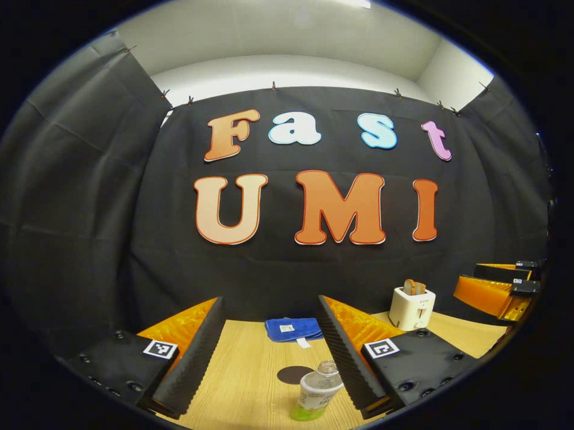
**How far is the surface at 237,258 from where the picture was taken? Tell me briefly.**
Roughly 0.66 m from the viewpoint.

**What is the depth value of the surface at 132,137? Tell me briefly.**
Close to 0.60 m.

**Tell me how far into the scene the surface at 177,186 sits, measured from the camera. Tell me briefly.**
About 0.71 m.

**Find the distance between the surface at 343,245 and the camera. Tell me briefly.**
About 0.68 m.

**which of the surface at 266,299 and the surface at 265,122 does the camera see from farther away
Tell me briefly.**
The surface at 265,122, I'd say.

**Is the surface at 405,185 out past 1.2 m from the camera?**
No

